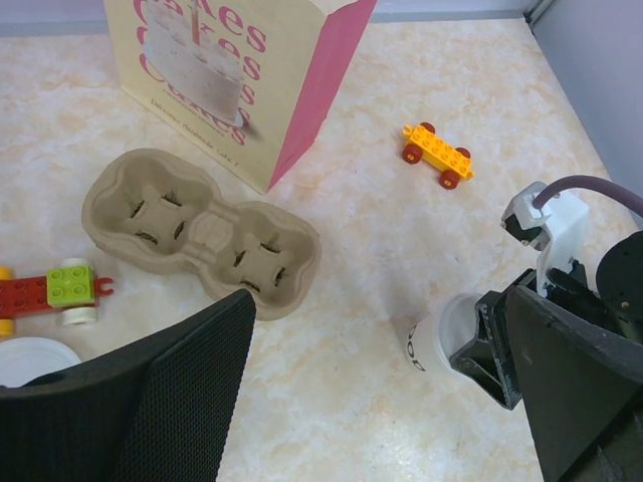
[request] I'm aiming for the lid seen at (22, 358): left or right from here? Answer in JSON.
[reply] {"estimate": "left"}
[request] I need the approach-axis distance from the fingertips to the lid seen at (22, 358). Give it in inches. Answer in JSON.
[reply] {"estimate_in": 3.2}
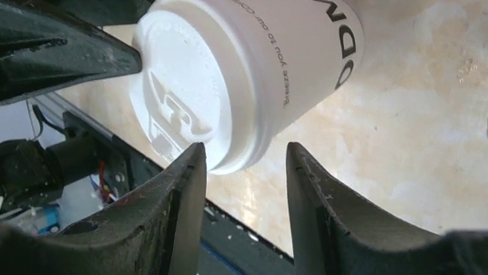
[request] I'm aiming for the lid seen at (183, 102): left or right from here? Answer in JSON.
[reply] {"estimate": "left"}
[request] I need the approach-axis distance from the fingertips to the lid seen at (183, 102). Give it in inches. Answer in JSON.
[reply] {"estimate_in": 1.4}
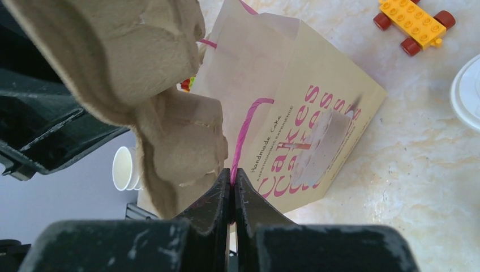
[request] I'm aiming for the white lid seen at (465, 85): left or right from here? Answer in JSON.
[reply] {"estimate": "right"}
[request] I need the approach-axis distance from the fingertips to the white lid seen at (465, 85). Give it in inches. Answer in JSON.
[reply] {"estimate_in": 4.5}
